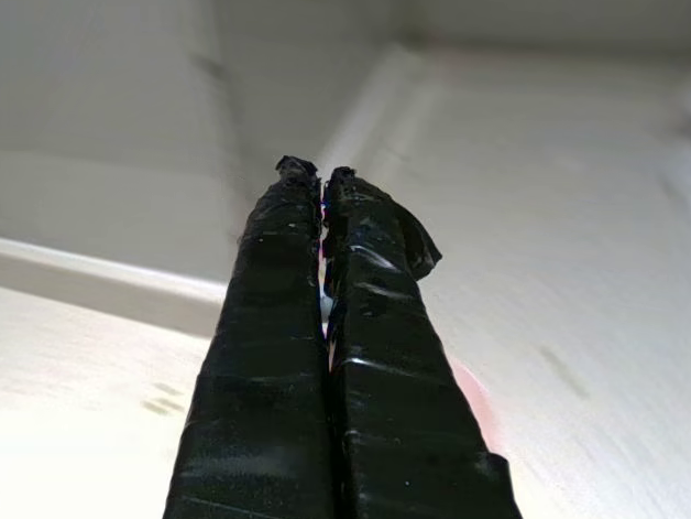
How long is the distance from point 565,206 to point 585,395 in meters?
0.18

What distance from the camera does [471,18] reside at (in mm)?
728

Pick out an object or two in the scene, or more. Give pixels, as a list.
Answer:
- bowl [474, 397]

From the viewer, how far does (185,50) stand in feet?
1.16

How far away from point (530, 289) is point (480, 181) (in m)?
0.13

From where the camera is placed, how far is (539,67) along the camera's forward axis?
719mm

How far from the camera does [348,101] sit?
0.60 meters

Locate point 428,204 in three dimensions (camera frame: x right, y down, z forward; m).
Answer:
(0.062, -0.043, 0.583)

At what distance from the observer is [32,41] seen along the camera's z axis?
0.38m

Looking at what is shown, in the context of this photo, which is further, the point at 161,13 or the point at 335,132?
the point at 335,132

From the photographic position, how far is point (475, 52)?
29.04 inches

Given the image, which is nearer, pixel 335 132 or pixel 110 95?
pixel 110 95

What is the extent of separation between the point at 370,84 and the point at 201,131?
0.30 m

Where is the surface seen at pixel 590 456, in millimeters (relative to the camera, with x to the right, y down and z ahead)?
(130, 107, 416)

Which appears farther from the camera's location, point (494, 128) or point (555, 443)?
point (494, 128)

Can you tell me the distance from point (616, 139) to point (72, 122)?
442 mm

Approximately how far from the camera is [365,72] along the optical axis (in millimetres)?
634

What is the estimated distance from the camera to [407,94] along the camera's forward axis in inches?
27.40
